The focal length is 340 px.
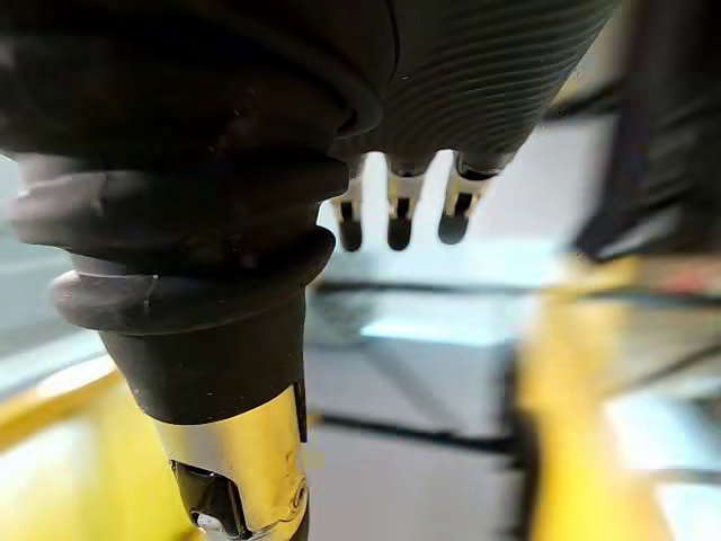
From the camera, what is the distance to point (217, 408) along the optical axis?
70 mm

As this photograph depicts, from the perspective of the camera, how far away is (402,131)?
9.2cm

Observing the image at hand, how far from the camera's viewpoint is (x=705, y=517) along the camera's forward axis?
0.25m

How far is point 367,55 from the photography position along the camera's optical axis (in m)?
0.06

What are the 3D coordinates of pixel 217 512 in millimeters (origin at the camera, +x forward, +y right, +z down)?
(82, -32, 55)

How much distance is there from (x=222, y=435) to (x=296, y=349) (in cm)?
2.4

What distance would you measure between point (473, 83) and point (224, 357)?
0.250 ft

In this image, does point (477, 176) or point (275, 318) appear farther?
point (477, 176)

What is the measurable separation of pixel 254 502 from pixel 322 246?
2.58 inches

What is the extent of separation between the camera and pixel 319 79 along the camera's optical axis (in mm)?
56

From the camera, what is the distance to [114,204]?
0.154 feet

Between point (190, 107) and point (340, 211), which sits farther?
point (340, 211)

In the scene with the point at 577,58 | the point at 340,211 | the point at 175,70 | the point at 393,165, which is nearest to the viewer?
the point at 175,70

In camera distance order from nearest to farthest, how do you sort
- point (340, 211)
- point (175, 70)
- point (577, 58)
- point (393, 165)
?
point (175, 70) < point (577, 58) < point (393, 165) < point (340, 211)

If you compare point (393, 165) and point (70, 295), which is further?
point (393, 165)

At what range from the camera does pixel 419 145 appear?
0.10m

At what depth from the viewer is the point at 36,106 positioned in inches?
1.59

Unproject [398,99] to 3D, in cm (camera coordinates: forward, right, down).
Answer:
(7.8, 1.1, -4.2)

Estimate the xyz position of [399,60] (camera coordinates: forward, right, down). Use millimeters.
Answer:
(64, 9, -42)

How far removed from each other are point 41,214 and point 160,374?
0.03 meters

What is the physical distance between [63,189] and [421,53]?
63mm

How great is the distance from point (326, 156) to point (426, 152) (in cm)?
4.8

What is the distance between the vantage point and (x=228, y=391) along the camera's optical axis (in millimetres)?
69
